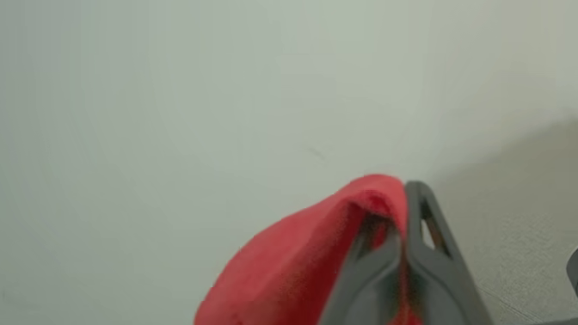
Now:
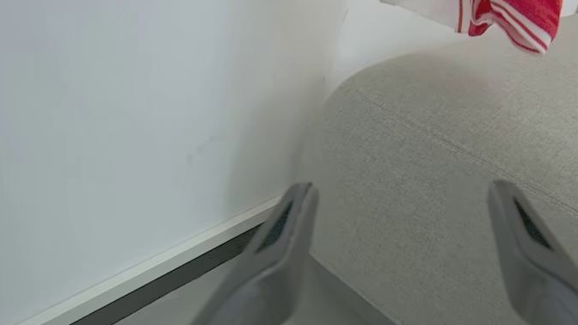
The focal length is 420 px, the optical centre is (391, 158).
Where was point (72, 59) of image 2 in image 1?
[234, 254]
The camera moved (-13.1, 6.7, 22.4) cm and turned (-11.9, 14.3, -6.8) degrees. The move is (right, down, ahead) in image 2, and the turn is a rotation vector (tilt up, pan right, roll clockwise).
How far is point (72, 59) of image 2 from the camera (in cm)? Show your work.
In image 1: (234, 254)
Lens distortion: too large to triangulate
Estimated depth ~ 35.5 cm
